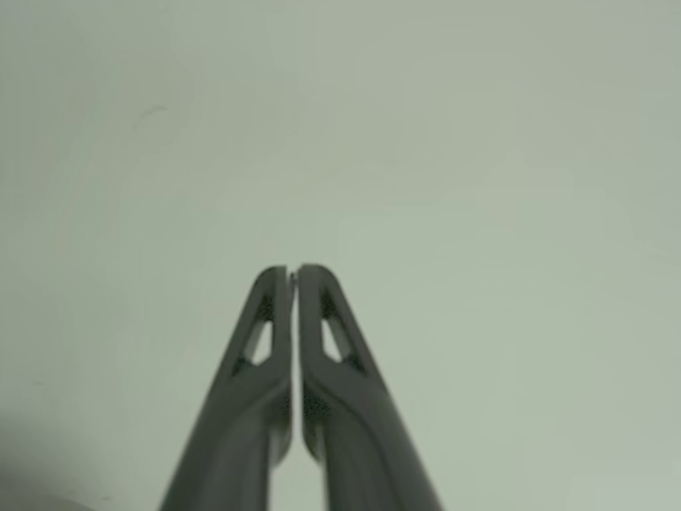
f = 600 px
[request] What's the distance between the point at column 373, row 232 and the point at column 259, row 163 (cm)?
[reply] 14.6cm.
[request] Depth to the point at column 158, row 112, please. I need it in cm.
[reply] 57.3cm.
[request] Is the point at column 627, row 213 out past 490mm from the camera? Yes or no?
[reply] Yes.
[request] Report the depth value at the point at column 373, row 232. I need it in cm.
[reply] 65.9cm.
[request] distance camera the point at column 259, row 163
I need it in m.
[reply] 0.608m.
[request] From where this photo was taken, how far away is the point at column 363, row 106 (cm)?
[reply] 59.0cm.
